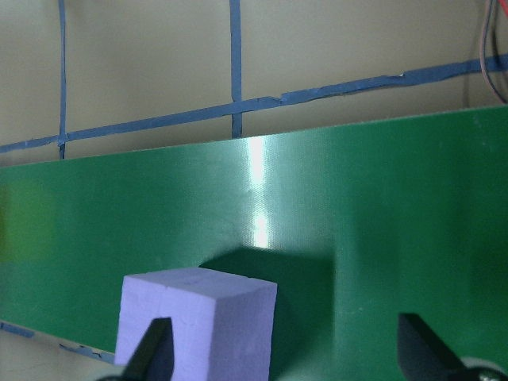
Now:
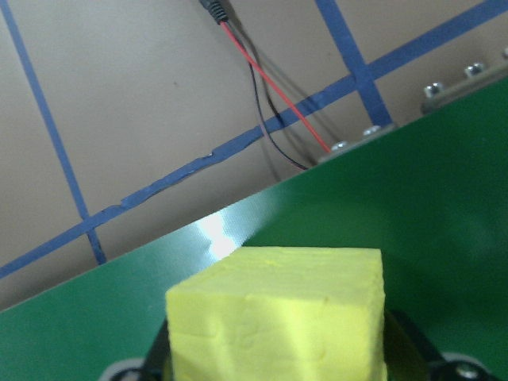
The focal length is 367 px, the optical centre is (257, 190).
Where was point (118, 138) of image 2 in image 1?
[303, 33]
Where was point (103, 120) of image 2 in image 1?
[295, 11]
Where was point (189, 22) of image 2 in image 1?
out of view
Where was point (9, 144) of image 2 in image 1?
[184, 9]
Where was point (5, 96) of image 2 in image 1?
out of view
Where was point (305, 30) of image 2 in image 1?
out of view
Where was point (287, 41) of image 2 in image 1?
out of view
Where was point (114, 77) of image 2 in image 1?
out of view
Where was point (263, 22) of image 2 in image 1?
out of view
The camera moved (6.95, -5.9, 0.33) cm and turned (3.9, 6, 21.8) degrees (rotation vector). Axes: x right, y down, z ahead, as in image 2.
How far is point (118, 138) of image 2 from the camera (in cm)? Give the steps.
Same point in image 1: (303, 33)
Lens distortion: small
Corrected for the turn = (303, 33) rotated by (-3.9, -6, -21.8) degrees = (209, 63)
Disparity in x = 209 - 118 = 91 px
Pixels from centre = 209 - 257 = -48 px
Depth = (focal length * move right - pixels from centre * move ahead) / disparity = (367 * 6.95 - (-48) * 0.33) / 91 = (2550.65 - (-15.84)) / 91 = 2566.49 / 91 = 28.2 cm
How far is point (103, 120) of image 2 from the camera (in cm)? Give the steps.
Same point in image 1: (295, 11)
Lens distortion: small
Corrected for the turn = (295, 11) rotated by (-3.9, -6, -21.8) degrees = (194, 46)
Disparity in x = 194 - 103 = 91 px
Pixels from centre = 194 - 257 = -63 px
Depth = (focal length * move right - pixels from centre * move ahead) / disparity = (367 * 6.95 - (-63) * 0.33) / 91 = (2550.65 - (-20.79)) / 91 = 2571.44 / 91 = 28.3 cm
